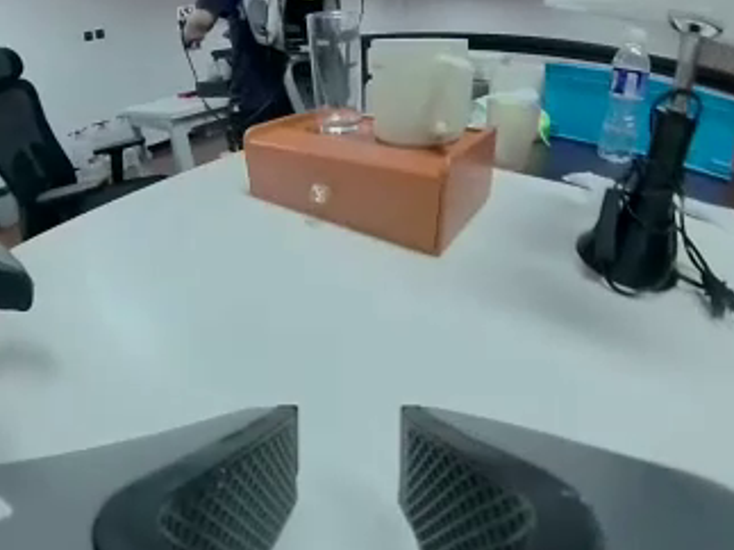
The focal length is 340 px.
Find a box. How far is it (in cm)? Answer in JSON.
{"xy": [414, 198], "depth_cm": 27.2}
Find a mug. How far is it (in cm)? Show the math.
Position in the image: (423, 94)
Endpoints: (371, 98), (471, 98)
Size in pixels = 471 - 371 = 100 px
Real size ≈ 9.1 cm
Depth = focal length × real size / size in pixels = 340 × 9.1 / 100 = 30.9 cm
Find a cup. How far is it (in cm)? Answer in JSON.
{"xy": [332, 32], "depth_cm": 32.4}
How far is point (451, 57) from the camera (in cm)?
26.3
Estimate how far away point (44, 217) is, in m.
0.94
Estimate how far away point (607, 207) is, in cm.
24.0
